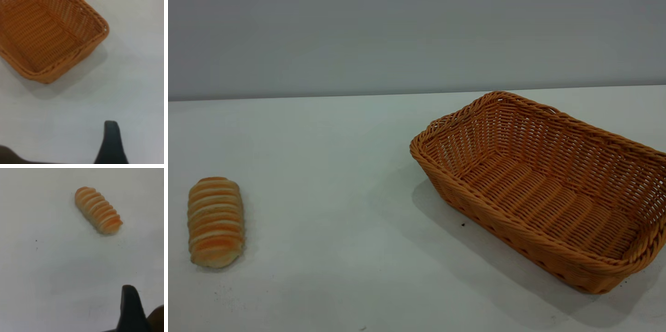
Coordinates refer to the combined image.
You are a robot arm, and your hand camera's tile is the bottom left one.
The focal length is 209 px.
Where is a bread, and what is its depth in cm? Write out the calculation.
Location: (98, 209)
Opposite edges: (78, 189), (117, 231)
Apparent size = sqrt((117 - 78)^2 + (231 - 189)^2) = 57 px
True size ≈ 13.8 cm
Distance from the camera = focal length * true size / apparent size = 209 * 13.8 / 57 = 50.6 cm
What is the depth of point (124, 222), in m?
0.510
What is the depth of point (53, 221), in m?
0.513
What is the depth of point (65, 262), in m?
0.460
